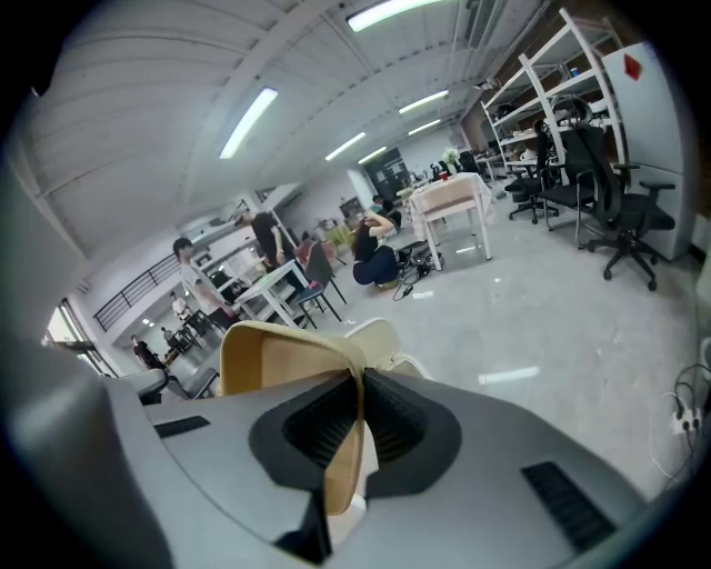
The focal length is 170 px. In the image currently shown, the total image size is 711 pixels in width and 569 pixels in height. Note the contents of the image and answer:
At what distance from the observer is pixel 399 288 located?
168.7cm

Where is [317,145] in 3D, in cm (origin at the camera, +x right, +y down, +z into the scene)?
(-104.5, -332.8, 320.0)

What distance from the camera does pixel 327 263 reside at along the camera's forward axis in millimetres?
1702

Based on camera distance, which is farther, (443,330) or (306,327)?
(306,327)

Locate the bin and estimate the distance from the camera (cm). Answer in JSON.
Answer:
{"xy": [382, 333], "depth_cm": 50.7}

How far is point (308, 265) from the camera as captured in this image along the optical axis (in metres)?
1.385

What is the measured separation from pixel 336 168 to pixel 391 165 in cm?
162.3

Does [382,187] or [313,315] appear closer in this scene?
[313,315]

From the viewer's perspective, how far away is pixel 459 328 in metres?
0.966

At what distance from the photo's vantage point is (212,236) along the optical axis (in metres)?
2.054

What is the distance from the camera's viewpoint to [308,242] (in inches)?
106.57

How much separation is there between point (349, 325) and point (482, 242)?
1.675 meters

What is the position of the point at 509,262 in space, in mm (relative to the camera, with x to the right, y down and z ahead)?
(1250, -201, 1149)

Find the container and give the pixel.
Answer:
(272, 361)

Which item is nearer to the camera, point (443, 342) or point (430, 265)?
point (443, 342)

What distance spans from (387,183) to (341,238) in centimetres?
239.0

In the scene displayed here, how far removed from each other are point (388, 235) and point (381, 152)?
2.925m

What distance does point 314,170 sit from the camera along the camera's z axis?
425.0cm

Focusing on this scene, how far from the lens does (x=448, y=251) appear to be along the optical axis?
5.891 feet
